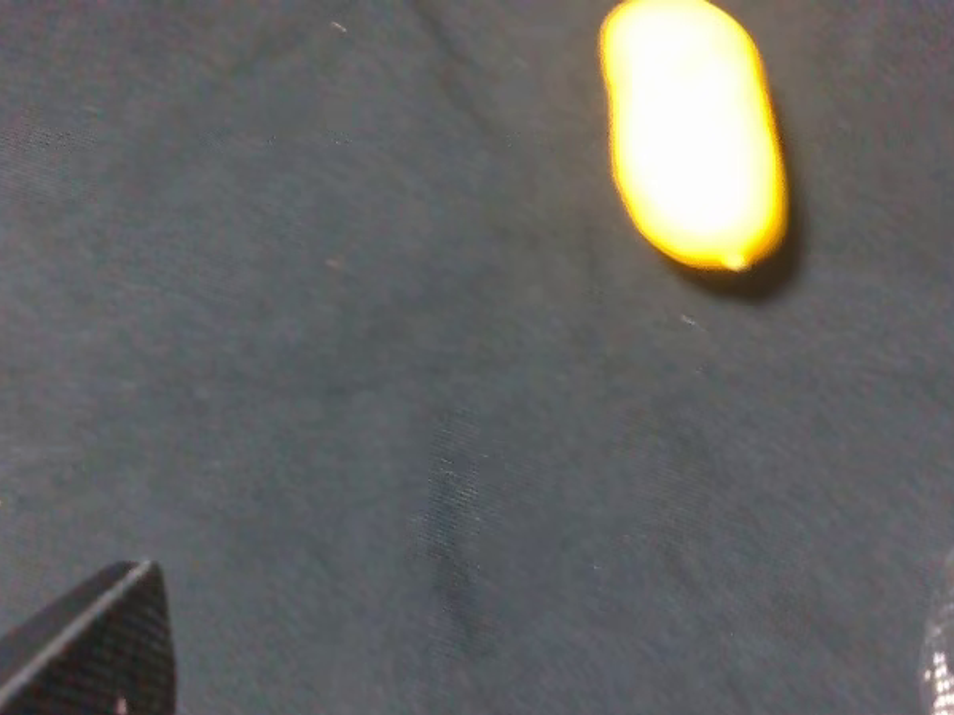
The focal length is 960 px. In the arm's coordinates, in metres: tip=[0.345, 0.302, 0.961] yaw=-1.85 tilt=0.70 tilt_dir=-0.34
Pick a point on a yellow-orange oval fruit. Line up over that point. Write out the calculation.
Yellow-orange oval fruit: at (695, 137)
Where the gripper would land: (490, 660)
Offset right in the image: about 0.073 m
Offset up in the image: about 0.180 m
Image right, in the arm's axes = (cos(yaw), sin(yaw)) = (cos(-1.85), sin(-1.85)) = (-0.276, -0.961)
Image up, in the arm's axes = (-sin(yaw), cos(yaw)) = (0.961, -0.276)
Move = offset right * image right + offset up * image up = 0.073 * (-0.276, -0.961) + 0.180 * (0.961, -0.276) = (0.153, -0.120) m
Target = tip + move = (0.345, 0.302) + (0.153, -0.120) = (0.498, 0.182) m
Length of the move = sqrt(0.153^2 + (-0.120)^2) = 0.194 m
Lined up to begin with (within 0.02 m)? 0.194 >= 0.02, so no
